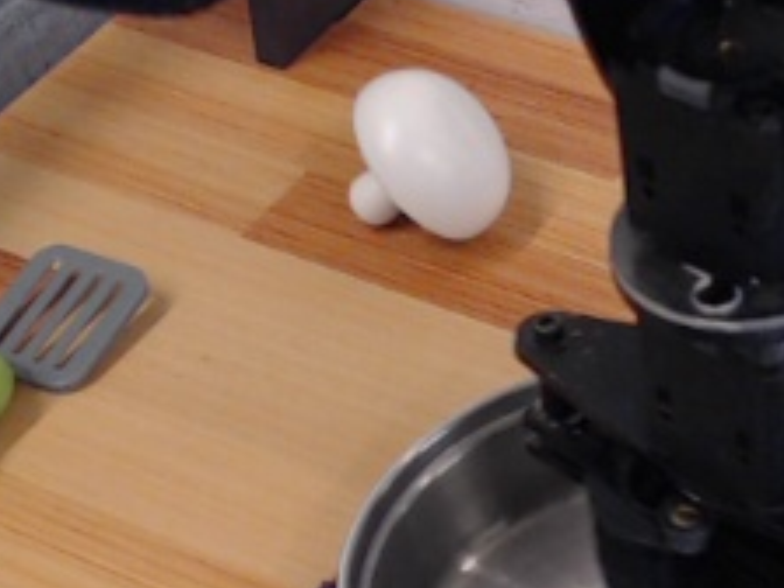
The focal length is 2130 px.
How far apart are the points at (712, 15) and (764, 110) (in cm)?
2.1
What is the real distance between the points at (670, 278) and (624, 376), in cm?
5.4
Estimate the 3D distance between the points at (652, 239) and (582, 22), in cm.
3.4
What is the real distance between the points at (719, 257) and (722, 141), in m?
0.021
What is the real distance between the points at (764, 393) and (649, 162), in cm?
4.0
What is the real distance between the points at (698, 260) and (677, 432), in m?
0.039
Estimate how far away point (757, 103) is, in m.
0.280
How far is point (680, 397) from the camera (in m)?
0.332
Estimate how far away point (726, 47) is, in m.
0.289
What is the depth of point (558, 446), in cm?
38.2
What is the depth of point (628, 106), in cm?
29.7
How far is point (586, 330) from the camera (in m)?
0.369
